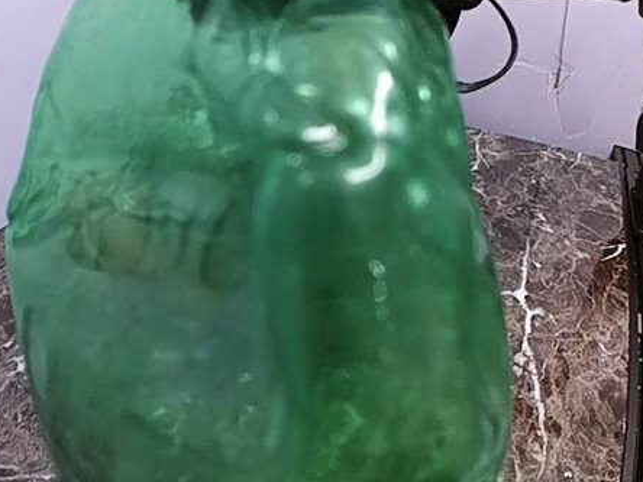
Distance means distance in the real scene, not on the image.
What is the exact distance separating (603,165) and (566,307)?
0.38 meters

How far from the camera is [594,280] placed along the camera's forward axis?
0.46 metres

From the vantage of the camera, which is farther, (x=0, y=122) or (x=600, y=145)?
(x=600, y=145)

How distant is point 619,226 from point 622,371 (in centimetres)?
25.2

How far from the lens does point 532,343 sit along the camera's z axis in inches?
15.33

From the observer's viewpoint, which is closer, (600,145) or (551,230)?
(551,230)

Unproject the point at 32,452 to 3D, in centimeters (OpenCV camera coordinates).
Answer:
(-20.6, 15.3, 29.3)

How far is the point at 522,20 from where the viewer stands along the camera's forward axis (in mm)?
742

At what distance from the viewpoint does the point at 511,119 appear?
0.84 m

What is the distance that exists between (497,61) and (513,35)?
67 mm

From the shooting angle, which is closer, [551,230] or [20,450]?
[20,450]

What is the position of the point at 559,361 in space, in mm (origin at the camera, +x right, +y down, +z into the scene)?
(197, 98, 371)

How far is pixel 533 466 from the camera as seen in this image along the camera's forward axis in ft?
0.96

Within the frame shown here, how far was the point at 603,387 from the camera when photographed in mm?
344

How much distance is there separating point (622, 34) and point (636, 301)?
19.73 inches

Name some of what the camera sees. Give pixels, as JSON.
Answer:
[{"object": "bottle", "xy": [262, 268]}]

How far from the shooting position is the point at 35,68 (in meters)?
0.57

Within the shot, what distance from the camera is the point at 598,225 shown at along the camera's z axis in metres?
0.55
